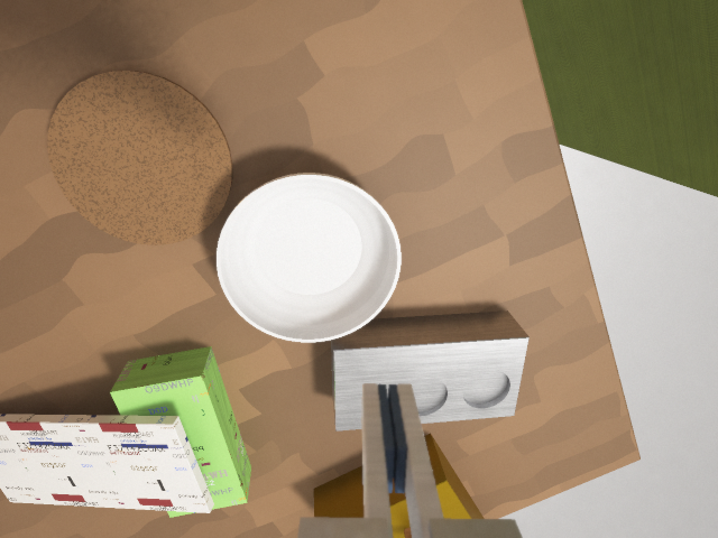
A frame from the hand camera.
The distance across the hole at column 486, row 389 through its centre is 3.3 cm.
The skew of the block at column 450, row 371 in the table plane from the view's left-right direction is 0 degrees.
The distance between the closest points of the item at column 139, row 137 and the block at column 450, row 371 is 10.1 cm.
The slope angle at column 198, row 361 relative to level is 90 degrees.
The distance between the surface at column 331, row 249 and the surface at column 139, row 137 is 12.1 cm.
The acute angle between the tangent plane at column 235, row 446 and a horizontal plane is 90 degrees.
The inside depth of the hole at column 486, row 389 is 0.5 cm.
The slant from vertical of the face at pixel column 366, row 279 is 53 degrees.
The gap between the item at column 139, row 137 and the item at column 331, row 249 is 1.4 cm.
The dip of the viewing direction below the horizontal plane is 64 degrees.
